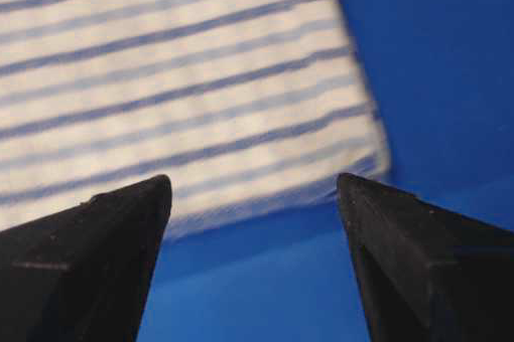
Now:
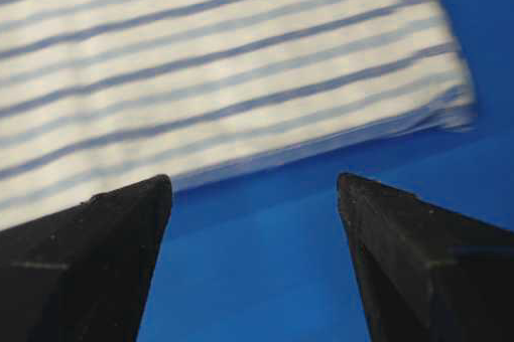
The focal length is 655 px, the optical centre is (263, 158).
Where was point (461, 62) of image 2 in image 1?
[377, 125]
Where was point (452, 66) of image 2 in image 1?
[365, 127]
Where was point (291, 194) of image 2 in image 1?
[193, 271]
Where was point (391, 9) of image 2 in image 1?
[303, 63]
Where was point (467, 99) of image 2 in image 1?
[385, 164]
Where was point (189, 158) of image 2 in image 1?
hidden
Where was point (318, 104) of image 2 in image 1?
[224, 168]
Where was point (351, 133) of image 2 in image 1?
[258, 201]
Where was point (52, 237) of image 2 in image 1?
on the gripper
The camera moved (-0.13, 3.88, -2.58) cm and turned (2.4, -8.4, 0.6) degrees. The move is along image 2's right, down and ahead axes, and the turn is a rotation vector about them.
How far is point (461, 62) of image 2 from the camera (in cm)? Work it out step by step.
Match in image 1: (377, 125)
Lens distortion: small
Corrected for the turn = (377, 125) rotated by (-2.4, 8.4, -0.6) degrees = (479, 150)
Shift in y = 150 - 62 = 88 px
Pixels from centre = 150 - 158 = -8 px
Depth = (focal length × move down - pixels from centre × move ahead) / shift = (655 × 3.88 - (-8) × (-2.58)) / 88 = (2541.4 - 20.64) / 88 = 2520.76 / 88 = 28.6 cm
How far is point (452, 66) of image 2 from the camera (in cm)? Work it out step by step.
Match in image 1: (365, 127)
Lens distortion: small
Corrected for the turn = (365, 127) rotated by (-2.4, 8.4, -0.6) degrees = (466, 152)
Shift in y = 152 - 66 = 86 px
Pixels from centre = 152 - 158 = -6 px
Depth = (focal length × move down - pixels from centre × move ahead) / shift = (655 × 3.88 - (-6) × (-2.58)) / 86 = (2541.4 - 15.48) / 86 = 2525.92 / 86 = 29.4 cm
